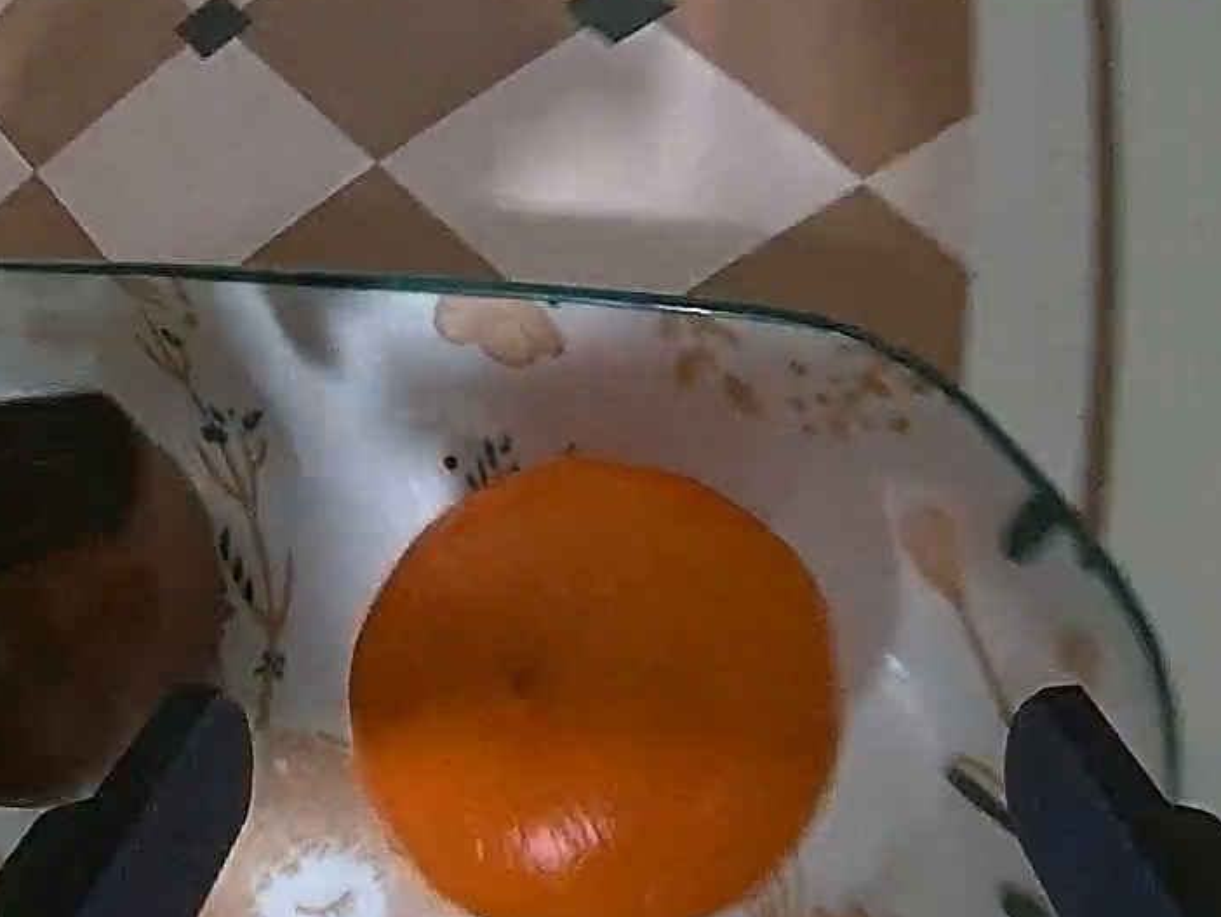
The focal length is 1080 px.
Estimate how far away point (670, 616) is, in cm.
11.4
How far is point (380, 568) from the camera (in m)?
0.171
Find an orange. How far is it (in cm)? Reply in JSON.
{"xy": [592, 693], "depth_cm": 11.3}
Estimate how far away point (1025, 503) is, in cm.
13.3
